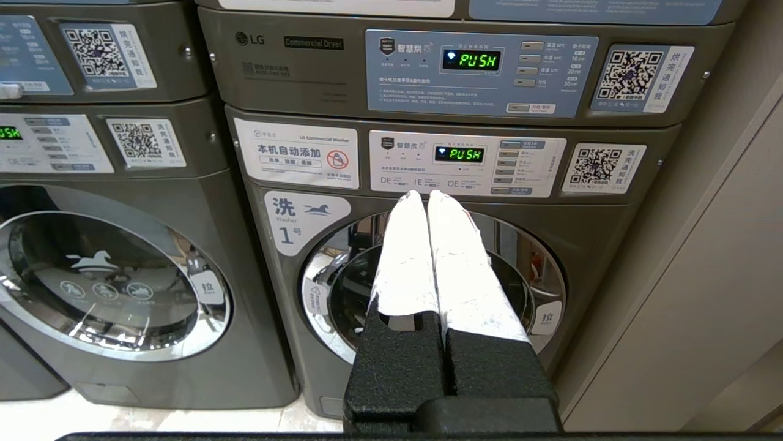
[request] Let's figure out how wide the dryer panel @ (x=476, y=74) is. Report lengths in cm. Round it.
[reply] 10 centimeters
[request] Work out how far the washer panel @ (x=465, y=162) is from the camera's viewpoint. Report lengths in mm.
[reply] 587 millimeters
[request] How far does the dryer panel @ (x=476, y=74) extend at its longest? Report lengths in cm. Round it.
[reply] 28 centimeters
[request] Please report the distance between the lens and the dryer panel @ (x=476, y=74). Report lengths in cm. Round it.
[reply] 50 centimeters
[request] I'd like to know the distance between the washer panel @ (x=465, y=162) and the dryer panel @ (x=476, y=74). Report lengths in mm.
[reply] 131 millimeters
